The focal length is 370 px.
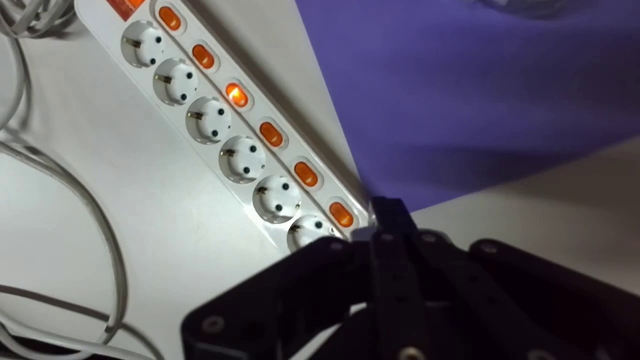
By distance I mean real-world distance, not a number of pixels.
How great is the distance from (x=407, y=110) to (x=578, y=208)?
15.6 cm

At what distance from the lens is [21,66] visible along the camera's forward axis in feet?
1.165

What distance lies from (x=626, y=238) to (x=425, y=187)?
0.159 m

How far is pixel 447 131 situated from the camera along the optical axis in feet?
0.990

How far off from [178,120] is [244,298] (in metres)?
0.241

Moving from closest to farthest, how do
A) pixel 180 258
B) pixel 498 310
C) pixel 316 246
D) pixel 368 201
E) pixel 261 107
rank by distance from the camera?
1. pixel 498 310
2. pixel 316 246
3. pixel 261 107
4. pixel 368 201
5. pixel 180 258

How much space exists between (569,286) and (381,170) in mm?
216

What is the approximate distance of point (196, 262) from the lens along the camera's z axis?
348mm

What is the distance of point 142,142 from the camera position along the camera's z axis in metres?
0.347

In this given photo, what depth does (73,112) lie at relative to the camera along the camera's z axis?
0.355 metres

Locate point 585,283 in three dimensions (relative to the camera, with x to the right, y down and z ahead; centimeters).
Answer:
(7.4, 2.9, 10.4)

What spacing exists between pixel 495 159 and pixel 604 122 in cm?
8.3

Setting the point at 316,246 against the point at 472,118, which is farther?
the point at 472,118

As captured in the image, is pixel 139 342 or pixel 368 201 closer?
pixel 368 201

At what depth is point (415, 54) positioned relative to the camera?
30.1cm

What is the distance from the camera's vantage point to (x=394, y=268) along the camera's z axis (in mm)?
102

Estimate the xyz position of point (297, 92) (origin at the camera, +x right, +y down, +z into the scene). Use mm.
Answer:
(-22, -79, 320)

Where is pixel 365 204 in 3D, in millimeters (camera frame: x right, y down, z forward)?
(34, 18, 292)

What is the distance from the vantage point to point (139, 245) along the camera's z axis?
0.355 metres

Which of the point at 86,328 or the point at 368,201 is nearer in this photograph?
the point at 368,201

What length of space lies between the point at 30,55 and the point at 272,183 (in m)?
0.280

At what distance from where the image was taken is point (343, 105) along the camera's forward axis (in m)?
0.314

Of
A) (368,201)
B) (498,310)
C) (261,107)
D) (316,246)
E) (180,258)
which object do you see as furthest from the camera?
(180,258)
